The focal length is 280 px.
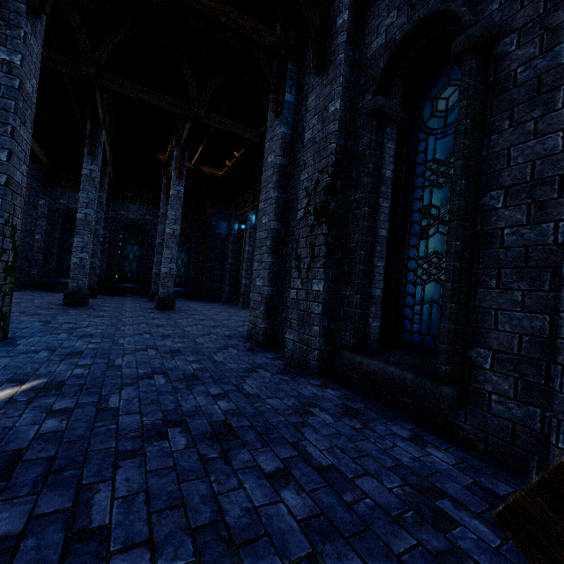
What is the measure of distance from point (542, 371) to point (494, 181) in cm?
174

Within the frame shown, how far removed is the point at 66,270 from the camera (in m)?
16.6

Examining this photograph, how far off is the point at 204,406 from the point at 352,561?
1.98 meters

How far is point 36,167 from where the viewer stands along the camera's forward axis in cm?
1556

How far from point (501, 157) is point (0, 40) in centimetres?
686

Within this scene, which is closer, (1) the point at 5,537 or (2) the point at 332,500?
(1) the point at 5,537

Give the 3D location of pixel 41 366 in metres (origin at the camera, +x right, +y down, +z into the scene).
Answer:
(-3.20, 1.12, 3.75)

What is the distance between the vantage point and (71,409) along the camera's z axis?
8.77 ft

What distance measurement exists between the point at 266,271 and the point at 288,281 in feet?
2.12

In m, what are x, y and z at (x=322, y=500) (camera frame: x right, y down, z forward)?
(0.26, 1.40, 1.81)

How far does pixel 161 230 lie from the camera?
15234 millimetres

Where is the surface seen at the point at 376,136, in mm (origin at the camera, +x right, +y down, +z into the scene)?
(1304, -2008, 3883)

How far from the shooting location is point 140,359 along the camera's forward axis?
4.49 m

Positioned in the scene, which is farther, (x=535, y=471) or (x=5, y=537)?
(x=535, y=471)

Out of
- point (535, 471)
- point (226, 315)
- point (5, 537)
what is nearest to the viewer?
point (5, 537)

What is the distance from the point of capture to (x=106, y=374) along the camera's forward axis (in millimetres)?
3686

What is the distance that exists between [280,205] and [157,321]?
5.18 metres

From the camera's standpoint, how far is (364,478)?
2.06 metres

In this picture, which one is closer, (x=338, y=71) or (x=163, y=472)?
(x=163, y=472)

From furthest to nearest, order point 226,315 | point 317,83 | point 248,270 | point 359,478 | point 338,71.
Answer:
point 248,270, point 226,315, point 317,83, point 338,71, point 359,478

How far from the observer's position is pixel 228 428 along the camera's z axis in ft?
8.50

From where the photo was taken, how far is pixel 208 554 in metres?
1.38

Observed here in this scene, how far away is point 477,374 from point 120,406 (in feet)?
11.5
